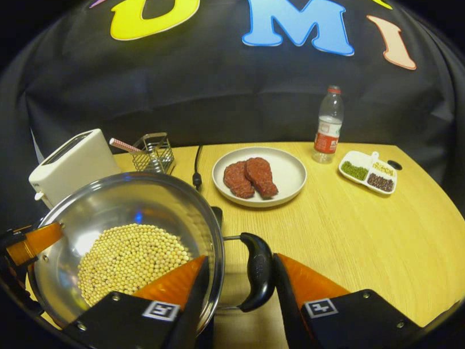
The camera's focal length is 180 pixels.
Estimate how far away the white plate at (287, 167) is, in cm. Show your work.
True size ≈ 20.1 cm
Edges: (213, 177), (306, 177)
Apparent size = 306 - 213 = 93 px
Distance = focal length · true size / apparent size = 180 · 20.1 / 93 = 38.9 cm
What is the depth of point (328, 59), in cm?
36.0
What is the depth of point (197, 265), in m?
0.118
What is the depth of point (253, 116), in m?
0.495
